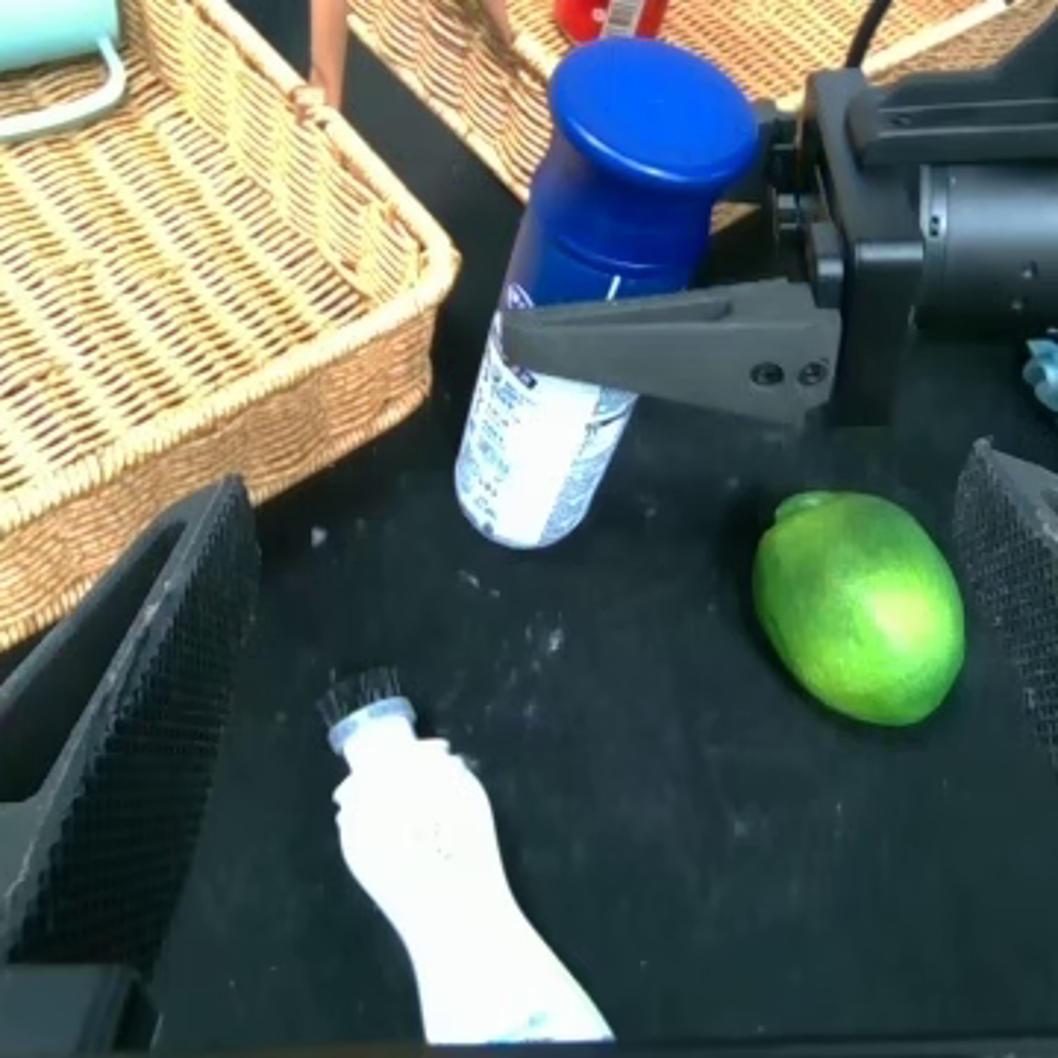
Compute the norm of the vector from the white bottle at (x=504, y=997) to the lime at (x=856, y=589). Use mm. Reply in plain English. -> Straight line: 160 mm.
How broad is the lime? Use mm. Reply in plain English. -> Somewhere near 66 mm.
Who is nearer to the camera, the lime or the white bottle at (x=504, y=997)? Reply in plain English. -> That would be the white bottle.
